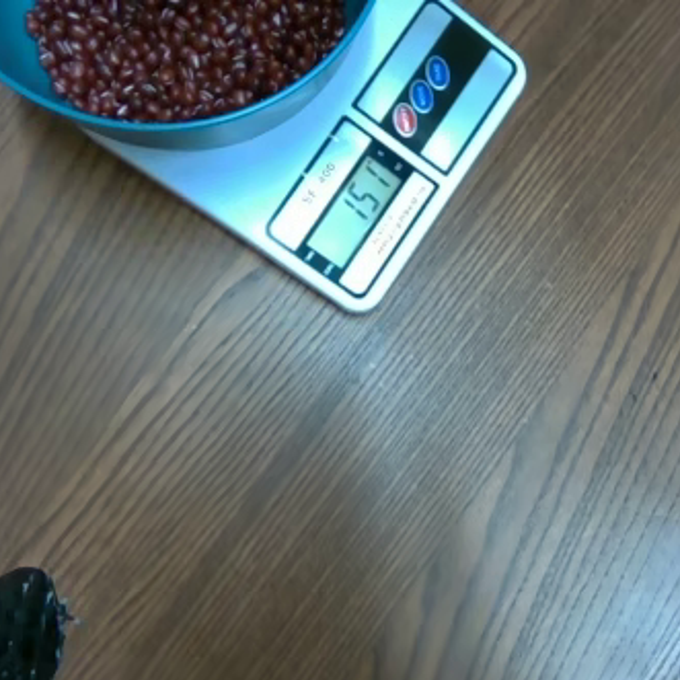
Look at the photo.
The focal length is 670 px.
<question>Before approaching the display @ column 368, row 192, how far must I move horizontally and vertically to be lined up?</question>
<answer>0.8 centimeters left, then 1.0 centimeters up.</answer>
